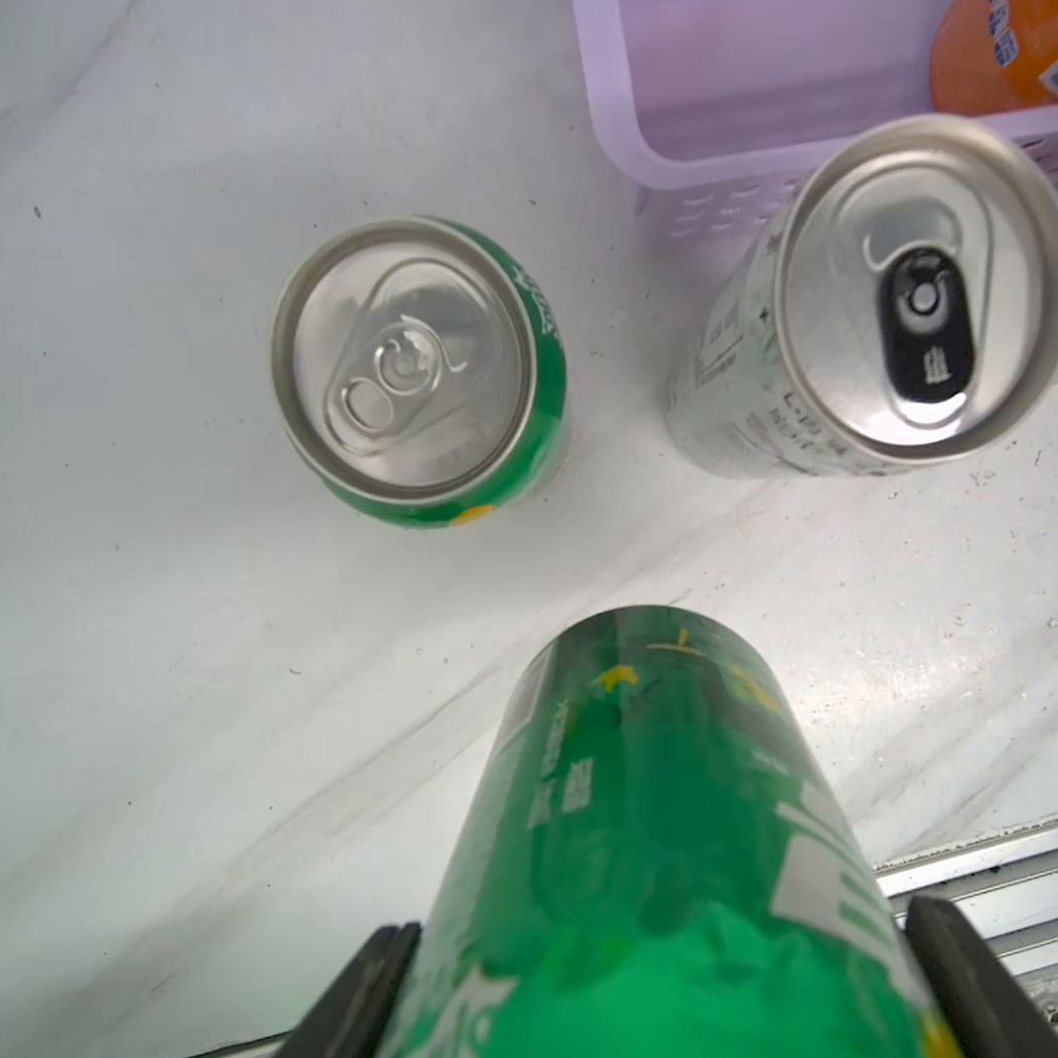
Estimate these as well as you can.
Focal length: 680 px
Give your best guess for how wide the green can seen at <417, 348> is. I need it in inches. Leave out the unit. 2.3
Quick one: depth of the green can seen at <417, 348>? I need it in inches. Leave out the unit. 5.5
